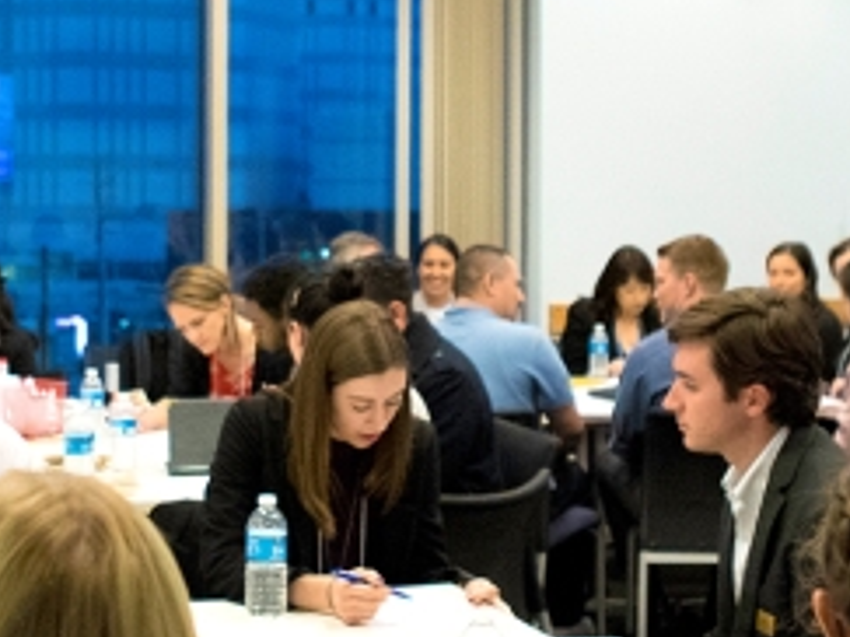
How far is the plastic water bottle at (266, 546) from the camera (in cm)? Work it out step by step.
Edges: (266, 492), (266, 615)
True span ≈ 25.3 cm
Span in pixels = 615 - 492 = 123 px
Focal length ≈ 1910 px
Depth = focal length · true span / span in pixels = 1910 · 25.3 / 123 = 392.9 cm
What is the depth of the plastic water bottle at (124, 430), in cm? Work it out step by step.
Edges: (121, 394), (123, 476)
True span ≈ 25.4 cm
Span in pixels = √((123 - 121)² + (476 - 394)²) = 82 px
Depth = focal length · true span / span in pixels = 1910 · 25.4 / 82 = 591.6 cm
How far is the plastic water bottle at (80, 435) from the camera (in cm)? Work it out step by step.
Edges: (80, 399), (79, 472)
True span ≈ 22.4 cm
Span in pixels = √((80 - 79)² + (472 - 399)²) = 73 px
Depth = focal length · true span / span in pixels = 1910 · 22.4 / 73 = 586.1 cm
